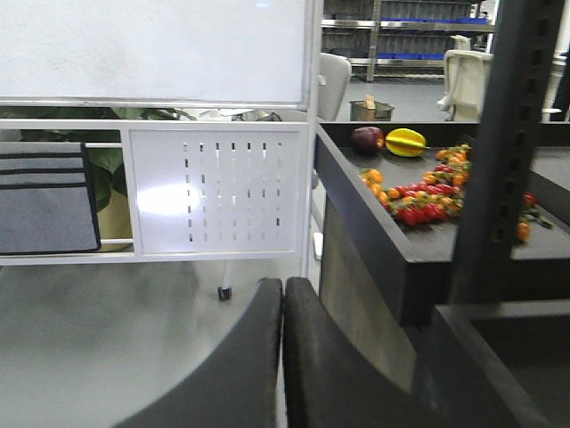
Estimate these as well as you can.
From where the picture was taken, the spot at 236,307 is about 1.67 meters away.
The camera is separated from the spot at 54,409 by 1.23 meters.
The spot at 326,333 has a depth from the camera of 0.09 meters.
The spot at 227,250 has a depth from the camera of 1.22 meters.
